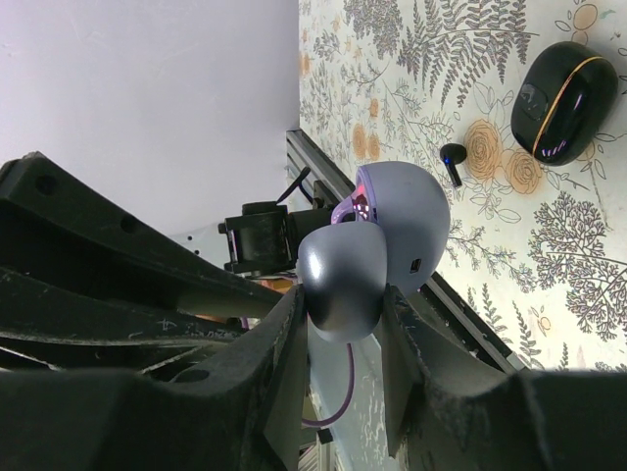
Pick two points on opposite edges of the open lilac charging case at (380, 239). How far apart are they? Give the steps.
Actual size ≈ 5.9 cm
Endpoints: (313, 325), (431, 176)
Apparent size = √((431 - 313)² + (325 - 176)²) = 190 px
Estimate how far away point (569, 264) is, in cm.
22.5
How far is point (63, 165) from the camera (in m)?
0.69
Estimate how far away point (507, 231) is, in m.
0.27
